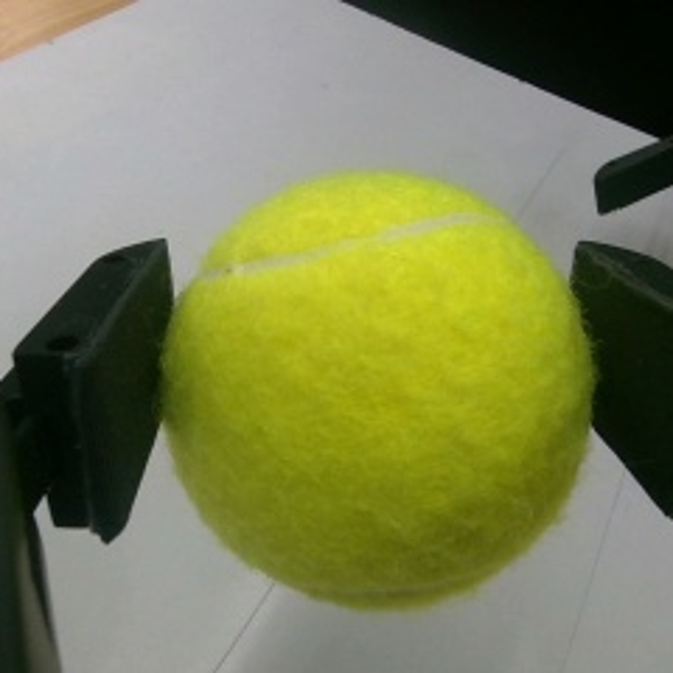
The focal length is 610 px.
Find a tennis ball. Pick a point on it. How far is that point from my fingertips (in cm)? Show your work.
Where the fingertips would meet: at (357, 310), depth ≈ 10.8 cm
Tennis ball: at (377, 377), depth ≈ 7.5 cm
Forward = object depth - fingertip depth = 7.5 - 10.8 = -3.3 cm
Right of the fingertips ≈ 0.1 cm
Down from the fingertips ≈ 1.0 cm
Distance = √(forward² + right² + down²) = √((-3.3)² + 0.1² + 1.0²) = 3.4 cm
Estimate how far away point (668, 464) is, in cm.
8.3
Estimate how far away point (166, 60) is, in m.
0.384
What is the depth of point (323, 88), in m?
0.392
